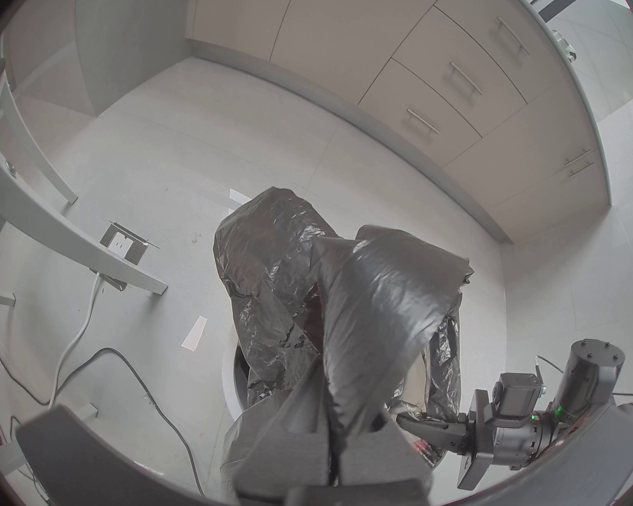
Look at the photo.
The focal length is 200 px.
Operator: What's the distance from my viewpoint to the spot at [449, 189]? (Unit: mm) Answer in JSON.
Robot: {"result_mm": 859}
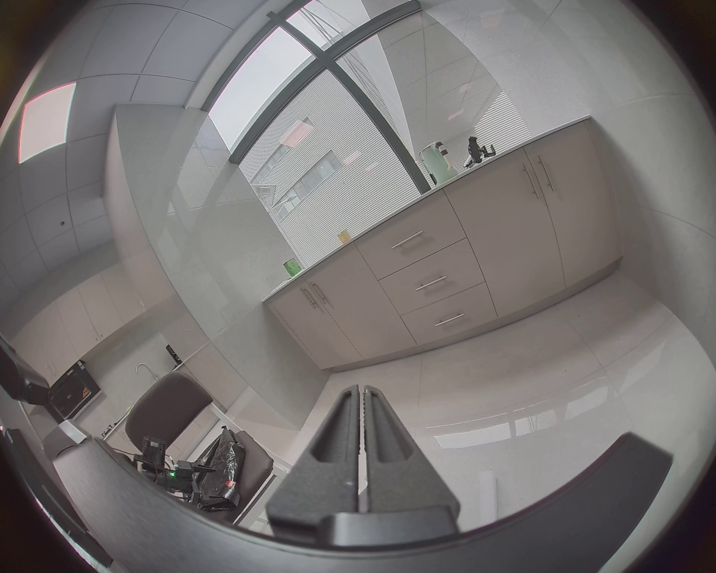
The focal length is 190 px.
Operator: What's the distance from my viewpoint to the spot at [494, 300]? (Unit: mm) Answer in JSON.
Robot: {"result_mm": 784}
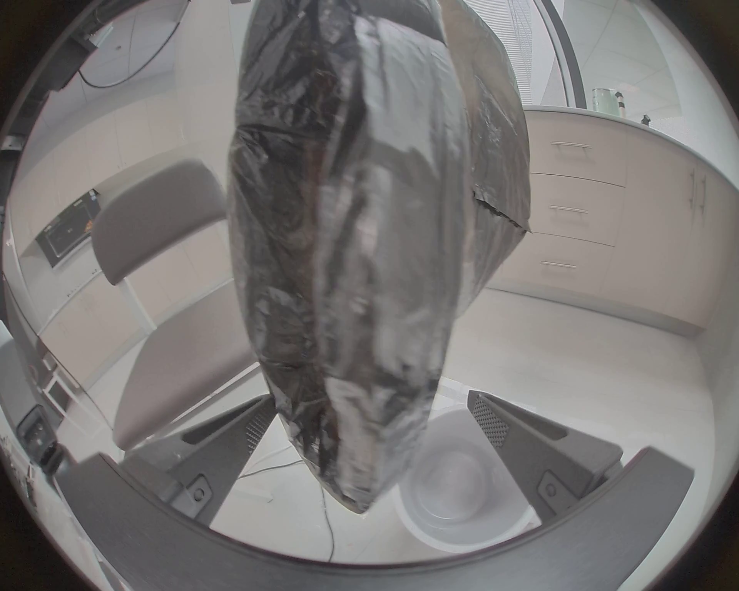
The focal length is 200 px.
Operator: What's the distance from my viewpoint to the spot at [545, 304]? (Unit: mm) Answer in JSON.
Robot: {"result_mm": 736}
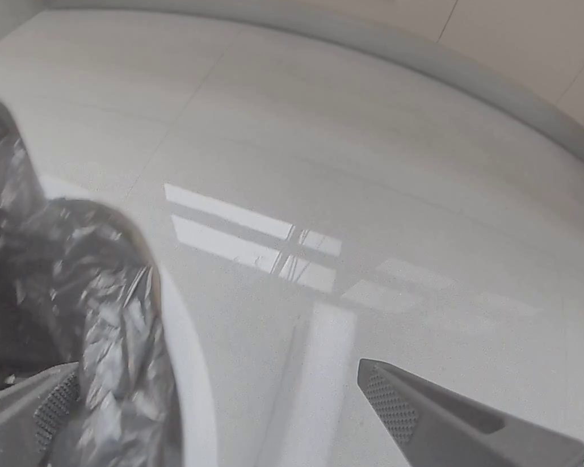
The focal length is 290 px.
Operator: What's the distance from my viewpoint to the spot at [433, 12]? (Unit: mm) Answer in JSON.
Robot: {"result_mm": 545}
